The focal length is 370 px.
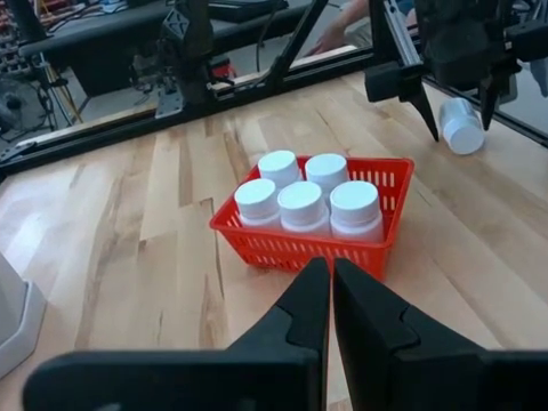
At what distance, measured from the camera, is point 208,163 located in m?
0.534

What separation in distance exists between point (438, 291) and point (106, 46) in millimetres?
995

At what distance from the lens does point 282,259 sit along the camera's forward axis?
310 mm

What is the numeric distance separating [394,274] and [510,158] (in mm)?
203

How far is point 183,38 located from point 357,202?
45.7 cm

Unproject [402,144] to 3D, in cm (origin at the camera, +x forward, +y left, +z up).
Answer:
(44.9, -15.9, 7.5)

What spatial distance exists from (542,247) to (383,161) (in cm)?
14.5

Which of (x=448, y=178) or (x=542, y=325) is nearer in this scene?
(x=542, y=325)

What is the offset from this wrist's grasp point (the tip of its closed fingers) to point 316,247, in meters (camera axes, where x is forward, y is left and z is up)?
(0.167, -0.015, -0.011)

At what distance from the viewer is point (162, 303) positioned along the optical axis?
335 millimetres

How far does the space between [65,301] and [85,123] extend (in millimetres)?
524

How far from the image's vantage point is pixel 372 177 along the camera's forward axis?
1.104ft

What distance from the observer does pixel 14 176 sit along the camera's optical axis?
0.670 meters

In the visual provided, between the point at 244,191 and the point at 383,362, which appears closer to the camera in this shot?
the point at 383,362

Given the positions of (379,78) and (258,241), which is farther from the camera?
(379,78)

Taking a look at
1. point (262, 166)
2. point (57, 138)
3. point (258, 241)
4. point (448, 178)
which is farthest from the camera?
point (57, 138)

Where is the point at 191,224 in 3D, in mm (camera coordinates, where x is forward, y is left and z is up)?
(422, 92, -21)

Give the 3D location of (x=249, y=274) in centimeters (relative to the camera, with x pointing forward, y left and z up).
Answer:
(33.5, 2.2, -6.2)

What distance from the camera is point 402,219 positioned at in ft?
1.132

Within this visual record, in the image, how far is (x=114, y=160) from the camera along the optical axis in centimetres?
62.4

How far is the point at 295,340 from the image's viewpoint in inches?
2.37

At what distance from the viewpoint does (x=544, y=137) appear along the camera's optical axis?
1.263ft

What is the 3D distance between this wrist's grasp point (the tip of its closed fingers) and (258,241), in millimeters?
198

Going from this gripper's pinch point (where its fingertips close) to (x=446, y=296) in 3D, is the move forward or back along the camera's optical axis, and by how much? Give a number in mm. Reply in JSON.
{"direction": "forward", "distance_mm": 158}

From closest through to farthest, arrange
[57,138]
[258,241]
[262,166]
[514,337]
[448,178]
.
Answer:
[514,337] → [258,241] → [262,166] → [448,178] → [57,138]

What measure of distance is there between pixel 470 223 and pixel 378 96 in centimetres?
17.1

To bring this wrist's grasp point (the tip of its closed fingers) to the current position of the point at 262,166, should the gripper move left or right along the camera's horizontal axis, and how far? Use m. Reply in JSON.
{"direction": "left", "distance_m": 0.027}
